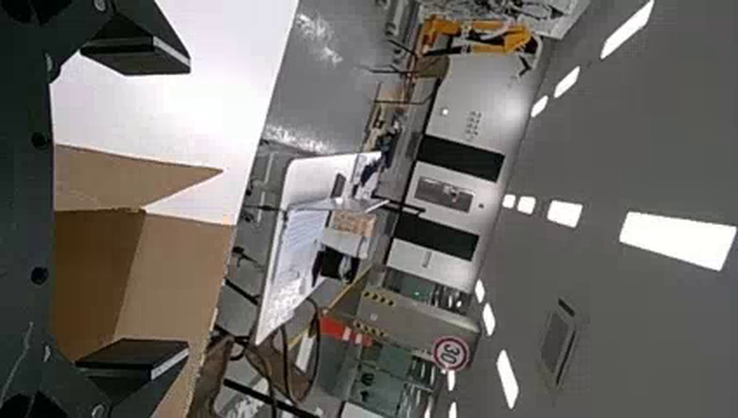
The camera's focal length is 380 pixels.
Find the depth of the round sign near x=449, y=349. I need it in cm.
about 471.4cm
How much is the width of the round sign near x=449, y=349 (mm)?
about 434mm
